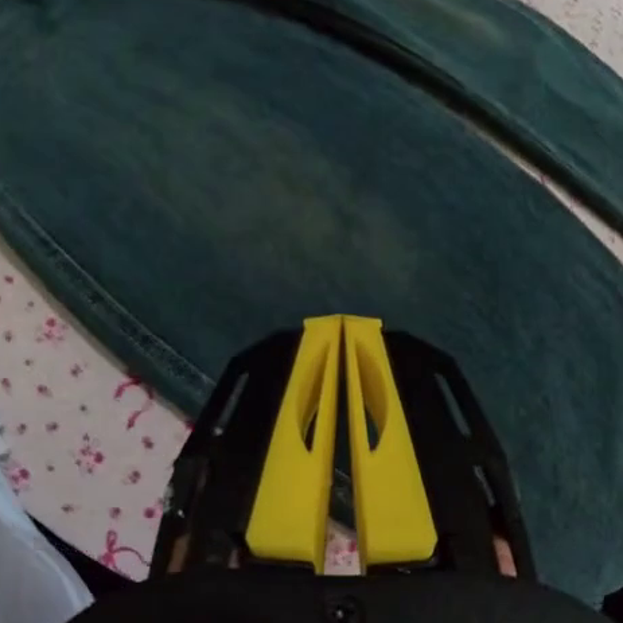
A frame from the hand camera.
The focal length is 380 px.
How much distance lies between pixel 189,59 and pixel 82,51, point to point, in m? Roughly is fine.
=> ~0.12 m
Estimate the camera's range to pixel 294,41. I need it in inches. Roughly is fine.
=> ~12 in
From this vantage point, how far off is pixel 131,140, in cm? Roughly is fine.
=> ~26 cm
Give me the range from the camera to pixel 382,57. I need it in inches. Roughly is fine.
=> ~12 in
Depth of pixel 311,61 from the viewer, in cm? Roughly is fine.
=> ~29 cm
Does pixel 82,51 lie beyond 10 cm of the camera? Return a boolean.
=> True
